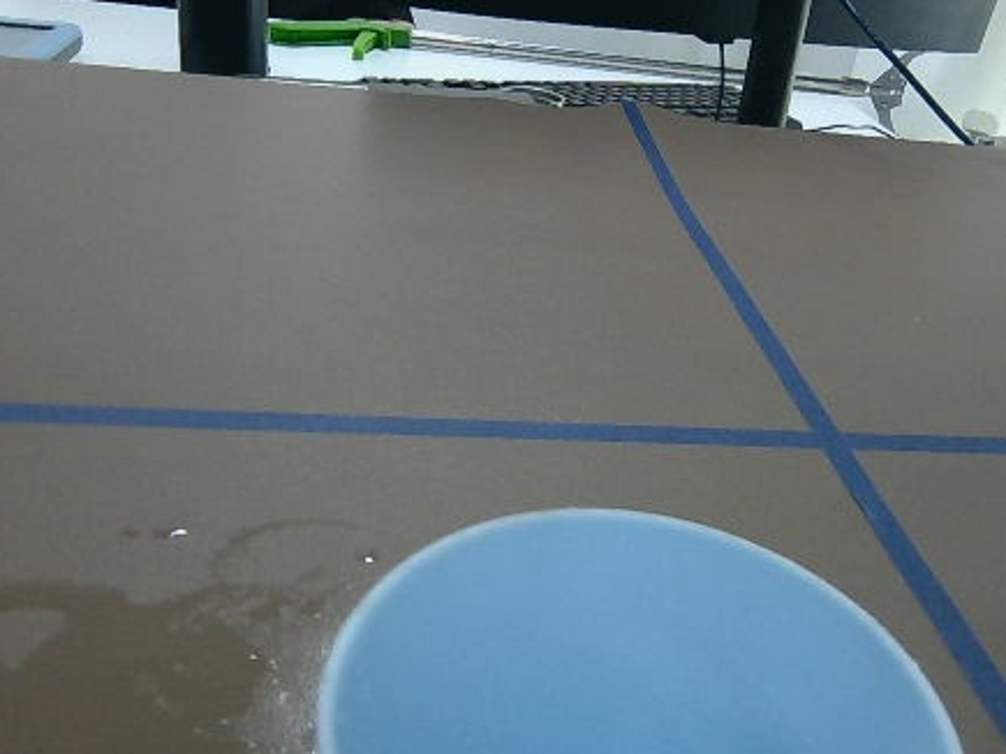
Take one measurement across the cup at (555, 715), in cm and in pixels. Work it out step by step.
Physical span ~ 7.7 cm
Opposite edges: (320, 715), (947, 715)
Span in the image = 947 - 320 = 627 px
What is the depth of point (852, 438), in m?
0.36
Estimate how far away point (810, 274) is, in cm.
49.1
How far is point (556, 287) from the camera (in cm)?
44.0
